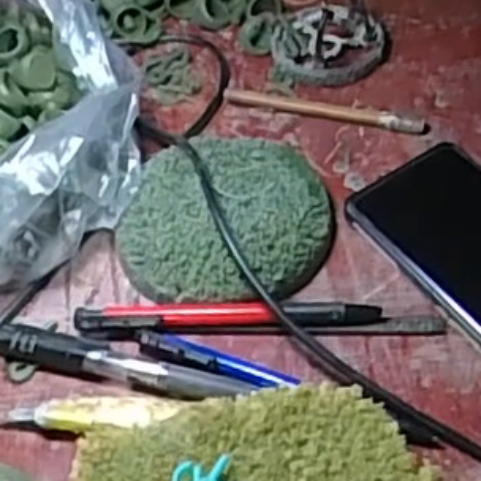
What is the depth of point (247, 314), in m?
0.42
